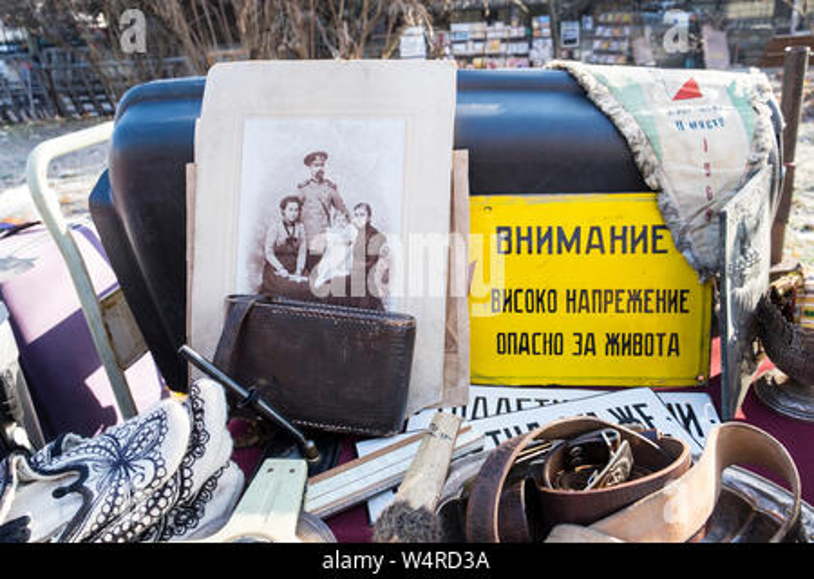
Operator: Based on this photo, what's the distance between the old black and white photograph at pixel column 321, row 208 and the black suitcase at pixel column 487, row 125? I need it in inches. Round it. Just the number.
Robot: 7
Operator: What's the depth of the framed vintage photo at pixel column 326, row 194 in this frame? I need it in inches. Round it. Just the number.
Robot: 30
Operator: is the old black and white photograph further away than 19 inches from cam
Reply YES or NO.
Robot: YES
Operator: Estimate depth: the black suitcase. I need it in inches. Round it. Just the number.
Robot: 30
